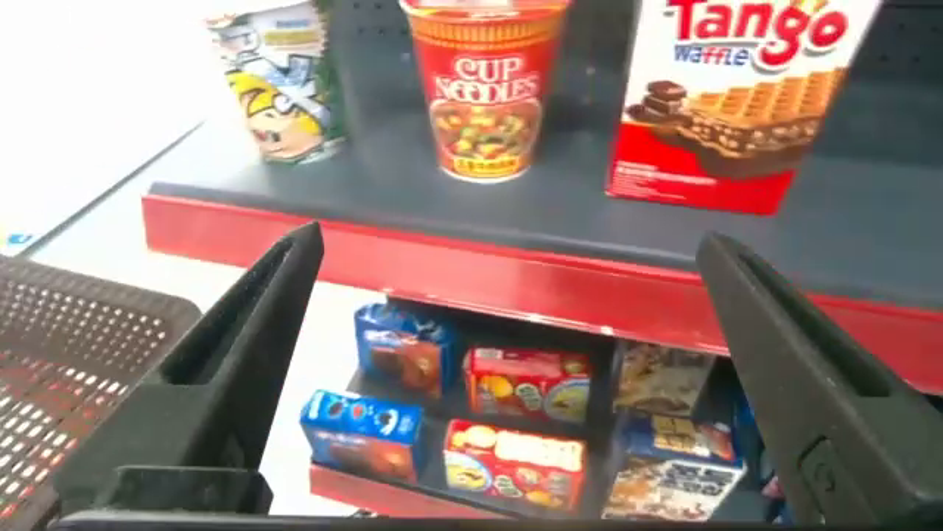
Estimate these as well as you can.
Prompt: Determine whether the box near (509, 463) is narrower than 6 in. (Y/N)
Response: Y

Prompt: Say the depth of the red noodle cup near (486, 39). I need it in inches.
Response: That's 9.5 in.

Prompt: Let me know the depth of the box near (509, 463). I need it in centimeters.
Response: I'd say 51.5 cm.

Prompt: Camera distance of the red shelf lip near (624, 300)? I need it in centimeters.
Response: About 26.0 cm.

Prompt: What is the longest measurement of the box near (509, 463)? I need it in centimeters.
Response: Probably 14.8 cm.

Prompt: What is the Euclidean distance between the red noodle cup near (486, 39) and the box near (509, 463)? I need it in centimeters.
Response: Best guess: 42.3 cm.

